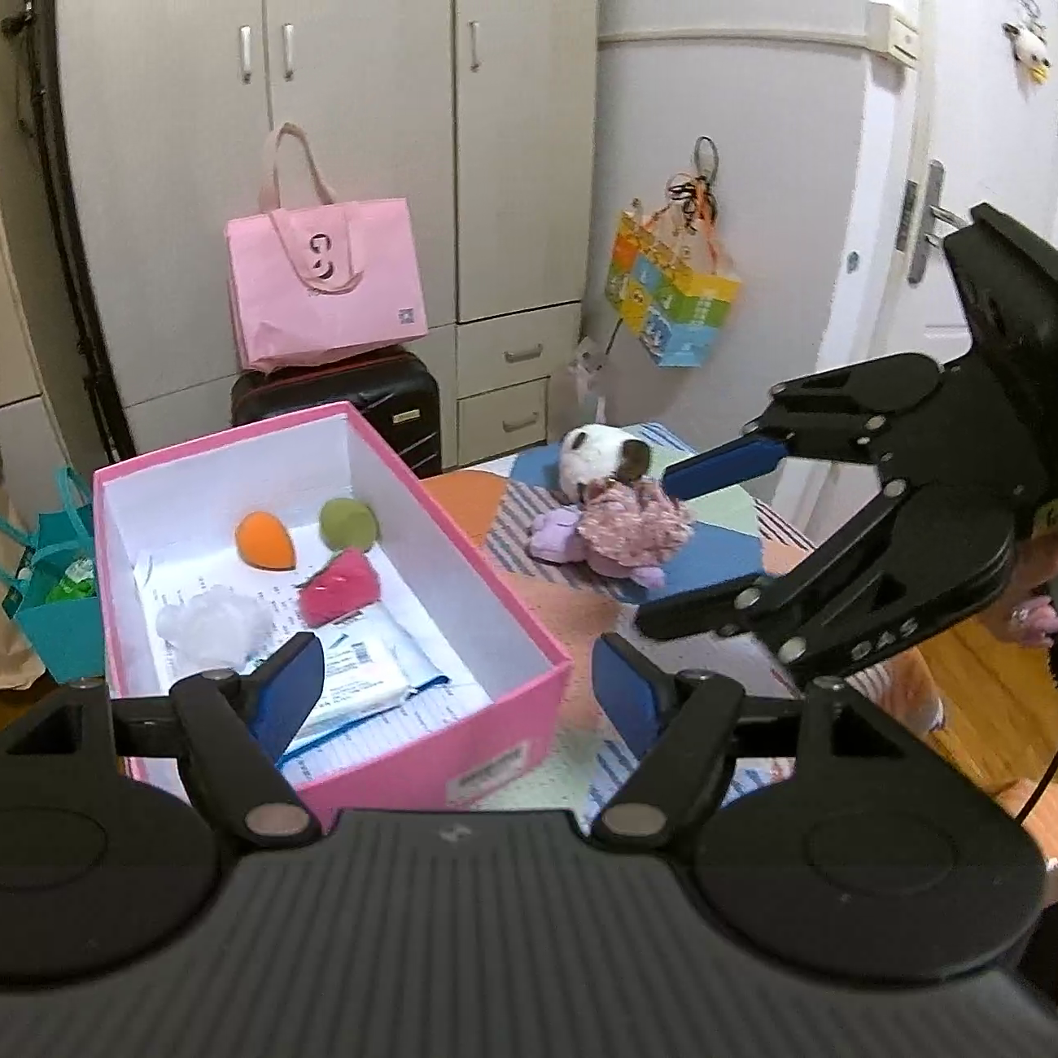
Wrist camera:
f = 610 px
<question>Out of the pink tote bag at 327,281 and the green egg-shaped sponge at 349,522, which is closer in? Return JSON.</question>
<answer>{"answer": "green egg-shaped sponge"}</answer>
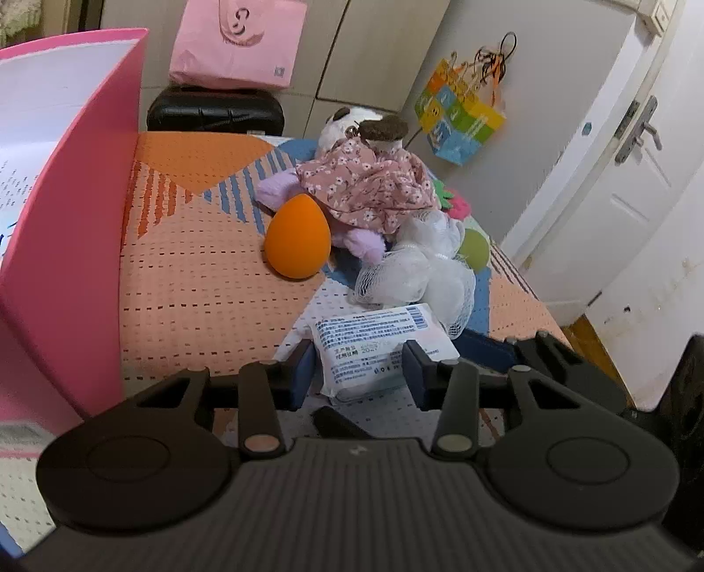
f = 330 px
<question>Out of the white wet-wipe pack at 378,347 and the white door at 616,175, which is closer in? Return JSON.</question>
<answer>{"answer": "white wet-wipe pack"}</answer>
